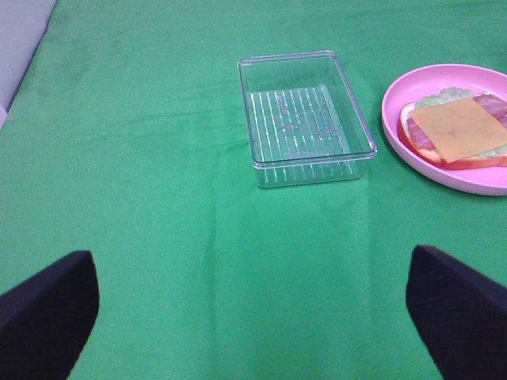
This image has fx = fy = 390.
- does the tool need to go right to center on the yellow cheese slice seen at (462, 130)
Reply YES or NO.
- YES
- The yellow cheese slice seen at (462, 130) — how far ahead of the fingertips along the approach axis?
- Something like 0.337 meters.
